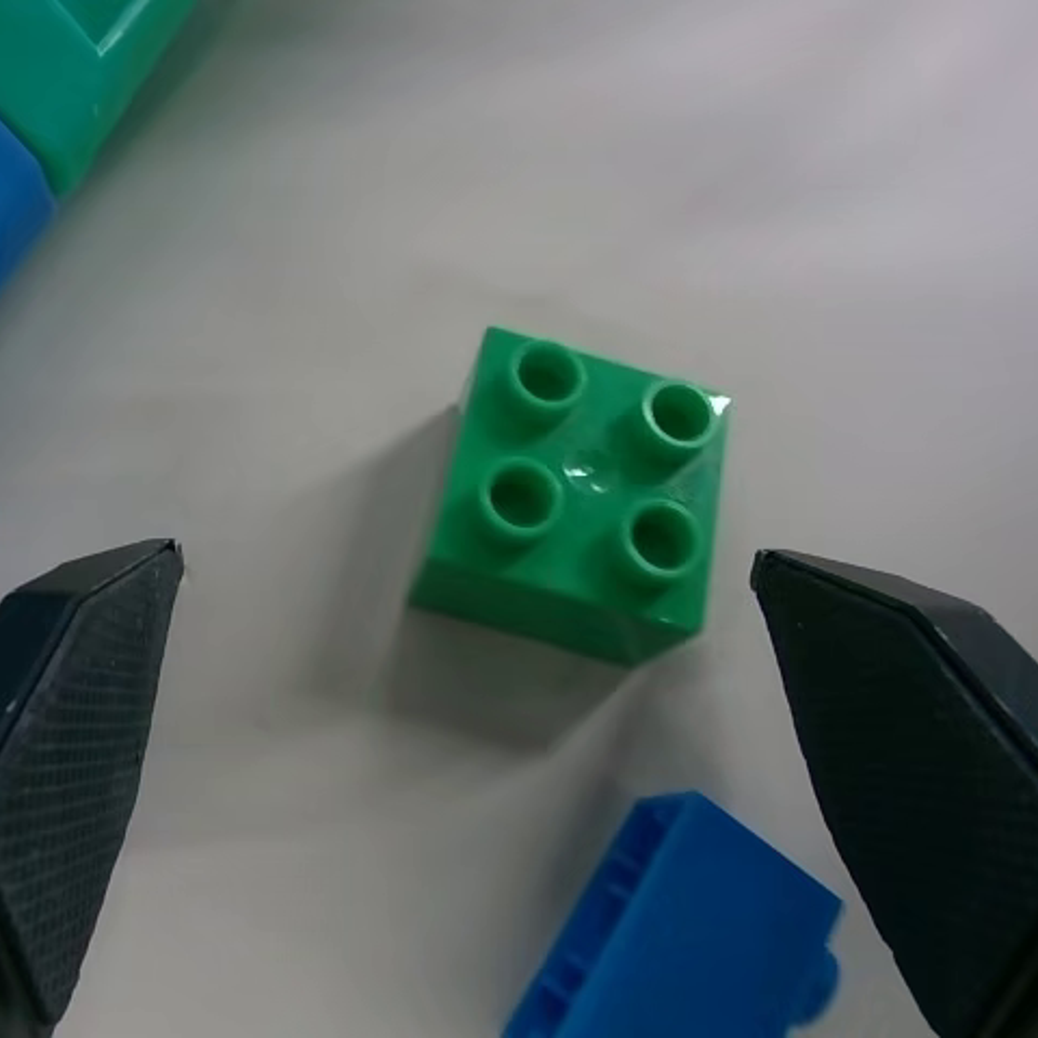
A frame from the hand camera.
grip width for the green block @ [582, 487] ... 3.2 cm
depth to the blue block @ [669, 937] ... 9.1 cm
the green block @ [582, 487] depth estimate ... 10.3 cm
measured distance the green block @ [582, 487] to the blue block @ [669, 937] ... 5.1 cm
